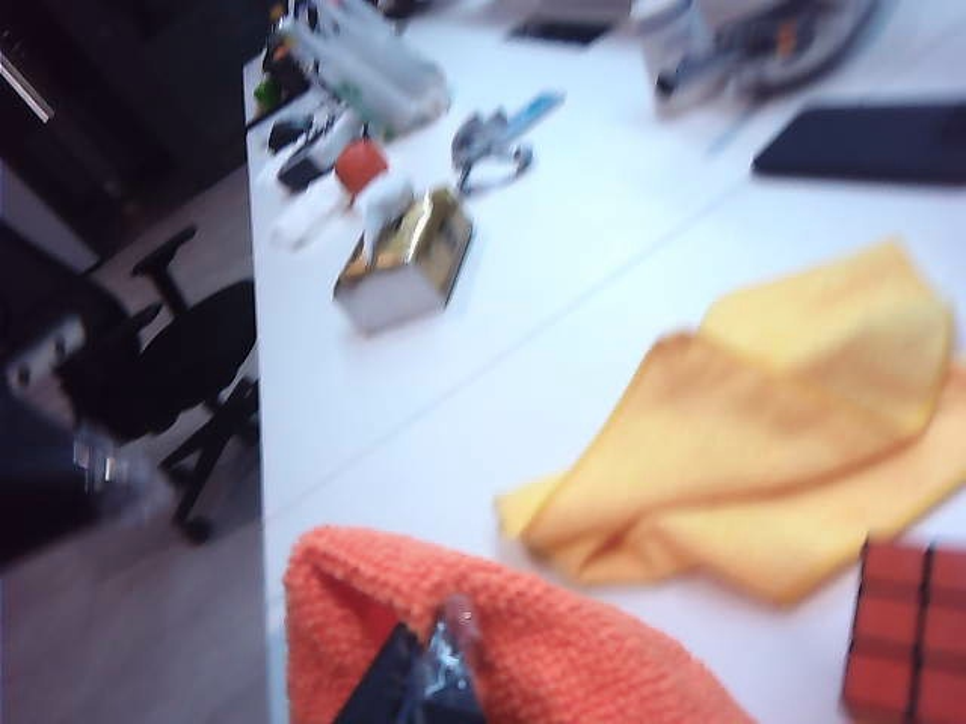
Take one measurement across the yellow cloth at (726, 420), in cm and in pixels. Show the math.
Actual span ≈ 12.7 cm
Edges: (669, 338), (831, 572)
Apparent span = sqrt((831 - 669)^2 + (572 - 338)^2) = 285 px
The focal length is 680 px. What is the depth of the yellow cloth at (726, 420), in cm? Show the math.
Depth = focal length * actual span / apparent span = 680 * 12.7 / 285 = 30.3 cm
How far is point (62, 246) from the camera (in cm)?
520.3
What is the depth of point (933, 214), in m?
0.40
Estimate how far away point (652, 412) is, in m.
0.34
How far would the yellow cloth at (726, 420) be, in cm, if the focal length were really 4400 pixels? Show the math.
Depth = focal length * actual span / apparent span = 4400 * 12.7 / 285 = 196.1 cm
